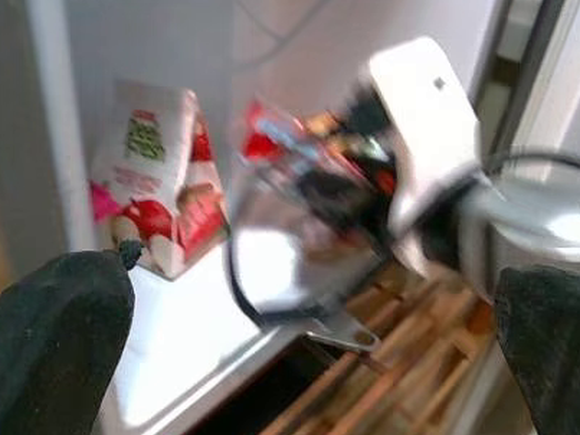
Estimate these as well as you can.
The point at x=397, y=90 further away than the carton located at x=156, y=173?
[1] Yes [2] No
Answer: 2
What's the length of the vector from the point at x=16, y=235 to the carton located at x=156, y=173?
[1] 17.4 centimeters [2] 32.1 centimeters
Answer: 1
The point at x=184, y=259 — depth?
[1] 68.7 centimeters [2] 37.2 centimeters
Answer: 2
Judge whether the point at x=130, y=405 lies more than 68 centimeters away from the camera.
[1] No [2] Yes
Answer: 1
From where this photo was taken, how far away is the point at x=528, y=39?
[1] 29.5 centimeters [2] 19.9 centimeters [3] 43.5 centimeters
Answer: 3
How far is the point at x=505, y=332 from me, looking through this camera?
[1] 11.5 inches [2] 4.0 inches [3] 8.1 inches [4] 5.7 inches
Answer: 2
